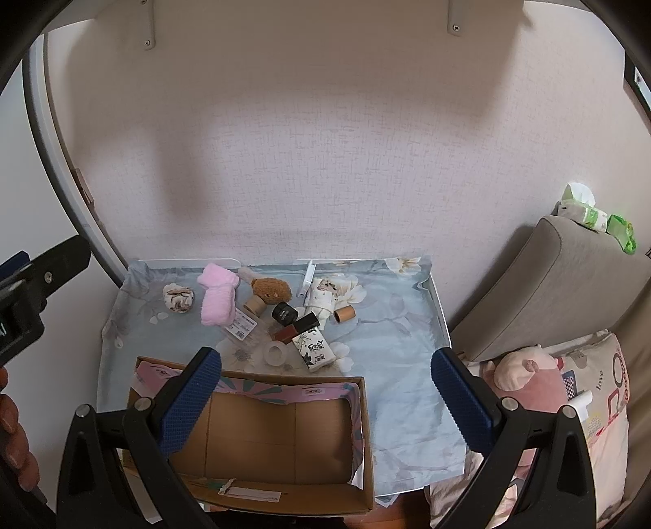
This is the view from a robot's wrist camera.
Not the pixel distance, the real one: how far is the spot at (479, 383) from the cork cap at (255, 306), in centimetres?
39.3 cm.

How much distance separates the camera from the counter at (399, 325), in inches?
17.3 in.

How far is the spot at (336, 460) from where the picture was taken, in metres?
0.285 m.

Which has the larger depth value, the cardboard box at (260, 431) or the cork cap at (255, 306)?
The cork cap.

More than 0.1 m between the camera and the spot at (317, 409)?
Yes.

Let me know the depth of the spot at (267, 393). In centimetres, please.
30.9 cm.

